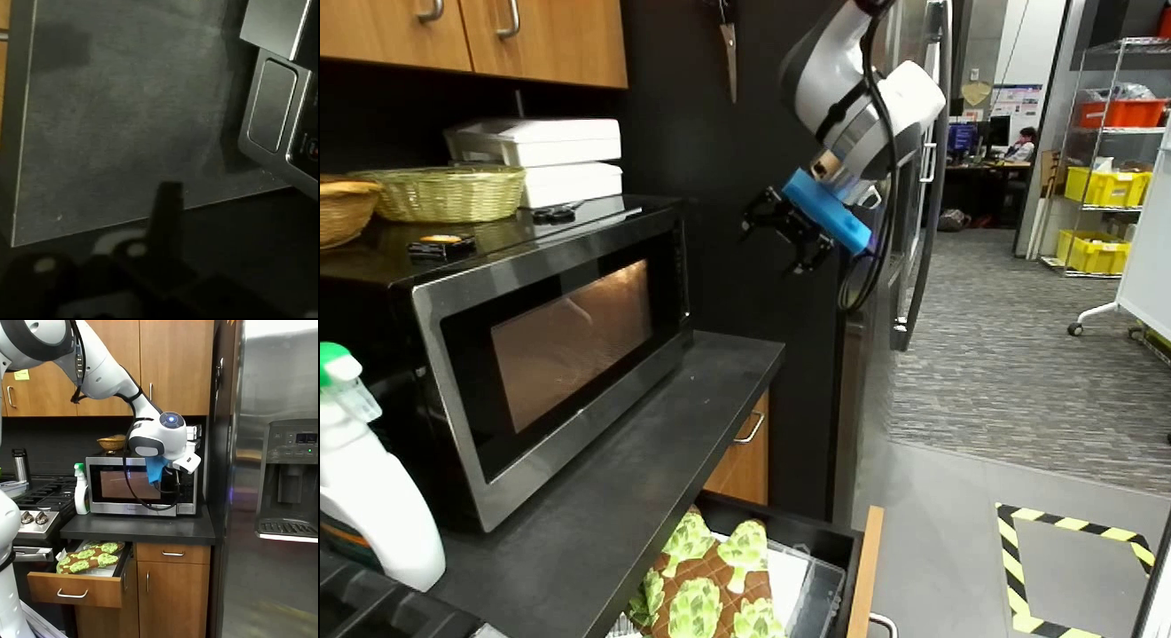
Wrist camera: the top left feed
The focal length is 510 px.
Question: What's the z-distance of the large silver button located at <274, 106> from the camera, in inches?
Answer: 15.4 inches or so.

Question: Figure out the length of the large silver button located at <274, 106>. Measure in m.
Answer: I'd put the large silver button located at <274, 106> at 0.066 metres.

